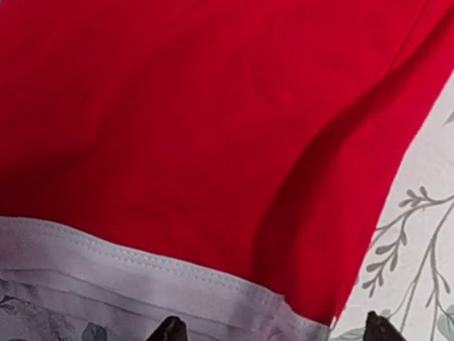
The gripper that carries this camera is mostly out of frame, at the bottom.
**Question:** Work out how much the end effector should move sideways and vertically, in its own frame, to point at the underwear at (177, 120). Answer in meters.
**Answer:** Go 0.036 meters to the left and 0.039 meters up.

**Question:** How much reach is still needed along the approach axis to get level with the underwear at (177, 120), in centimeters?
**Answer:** That'd be 6.1 centimeters.

